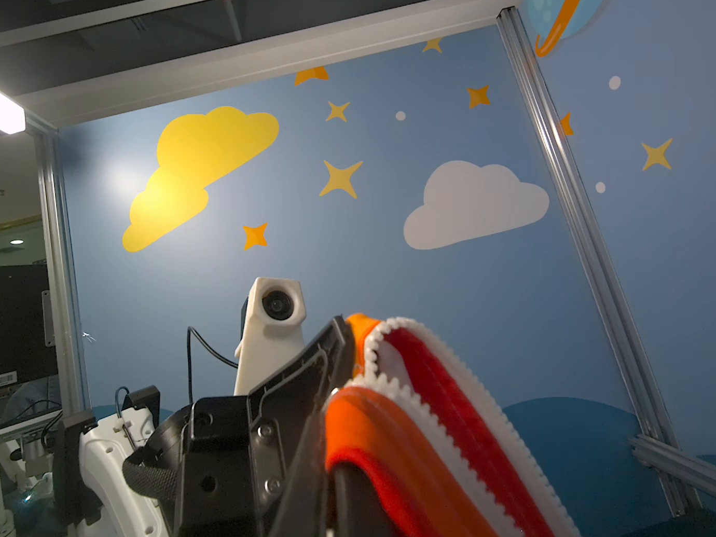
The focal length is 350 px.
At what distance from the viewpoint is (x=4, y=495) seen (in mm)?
952

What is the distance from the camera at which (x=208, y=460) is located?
0.533 feet

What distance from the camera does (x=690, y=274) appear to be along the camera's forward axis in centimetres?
60.9

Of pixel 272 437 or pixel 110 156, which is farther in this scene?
pixel 110 156

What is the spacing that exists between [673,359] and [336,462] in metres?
0.825

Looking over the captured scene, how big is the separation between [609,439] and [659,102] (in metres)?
0.569

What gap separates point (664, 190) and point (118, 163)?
3.333 feet

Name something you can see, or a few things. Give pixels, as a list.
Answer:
- white zipper teeth (430, 421)

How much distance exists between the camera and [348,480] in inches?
2.81

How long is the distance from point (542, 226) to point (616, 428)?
1.250ft

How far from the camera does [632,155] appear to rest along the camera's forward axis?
635mm

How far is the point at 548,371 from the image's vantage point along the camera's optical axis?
0.750 meters

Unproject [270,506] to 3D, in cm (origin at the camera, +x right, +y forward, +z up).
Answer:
(-1.6, 6.6, -4.0)

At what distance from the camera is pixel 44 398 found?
2.686 ft

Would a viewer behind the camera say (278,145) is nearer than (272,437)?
No

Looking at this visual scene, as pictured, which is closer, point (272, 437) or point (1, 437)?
point (272, 437)

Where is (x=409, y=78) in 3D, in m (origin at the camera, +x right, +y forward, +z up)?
(0.115, 0.774, 0.407)

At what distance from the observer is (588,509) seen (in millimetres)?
731
